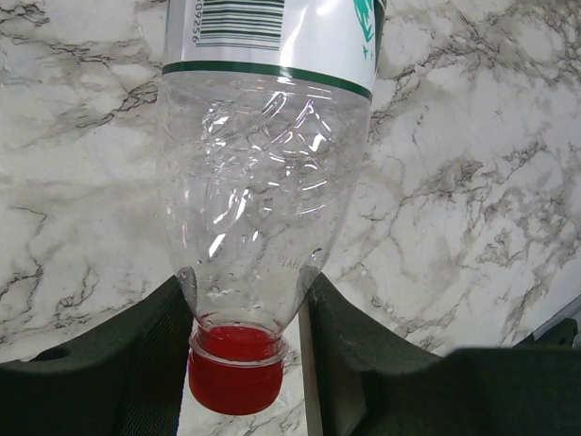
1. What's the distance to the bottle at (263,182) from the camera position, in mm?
About 100 millimeters.
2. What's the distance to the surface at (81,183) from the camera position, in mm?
About 217 millimeters.
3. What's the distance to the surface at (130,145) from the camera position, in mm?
About 232 millimeters.
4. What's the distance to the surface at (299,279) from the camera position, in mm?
About 114 millimeters.
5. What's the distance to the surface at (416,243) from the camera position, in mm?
About 374 millimeters.
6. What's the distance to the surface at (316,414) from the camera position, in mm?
About 95 millimeters.
